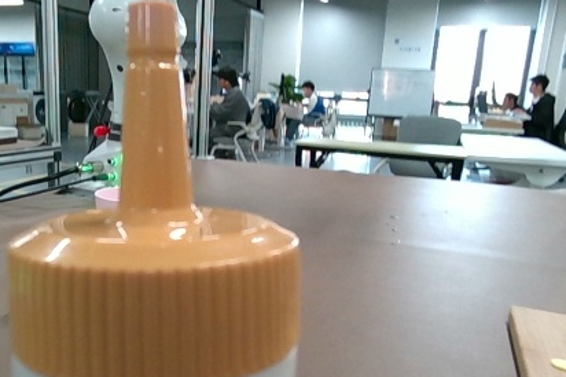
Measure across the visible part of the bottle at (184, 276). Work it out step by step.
Real span: about 4.6 cm
Opposite edges: (10, 276), (298, 276)
Apparent span = 298 - 10 = 288 px
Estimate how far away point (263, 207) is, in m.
1.07
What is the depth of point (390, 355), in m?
0.48
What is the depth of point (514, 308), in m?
0.56
